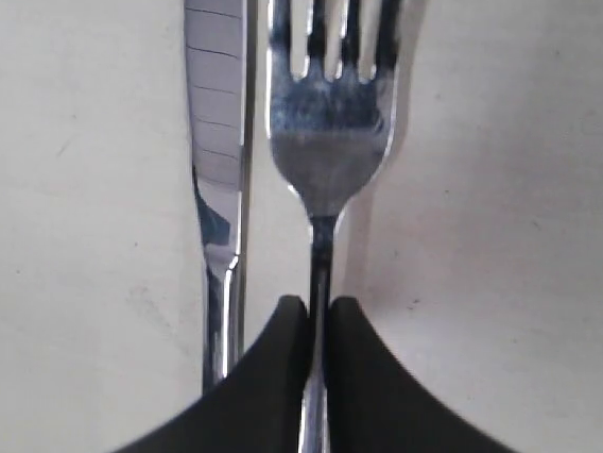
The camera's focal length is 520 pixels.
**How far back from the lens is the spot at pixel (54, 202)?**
~15.6 centimeters.

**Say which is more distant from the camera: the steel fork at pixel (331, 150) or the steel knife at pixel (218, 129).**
The steel knife.

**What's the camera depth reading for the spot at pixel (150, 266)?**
~15.2 centimeters.

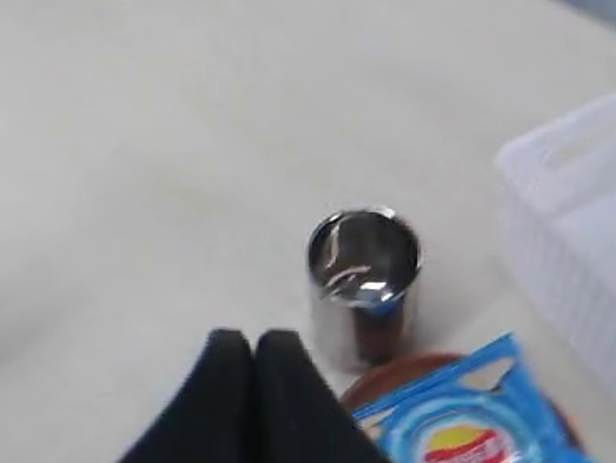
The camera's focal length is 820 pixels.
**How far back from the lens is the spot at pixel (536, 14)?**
~70.4 centimeters.

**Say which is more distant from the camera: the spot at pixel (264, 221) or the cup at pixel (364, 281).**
The spot at pixel (264, 221).

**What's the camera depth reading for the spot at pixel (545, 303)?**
~52.7 centimeters.

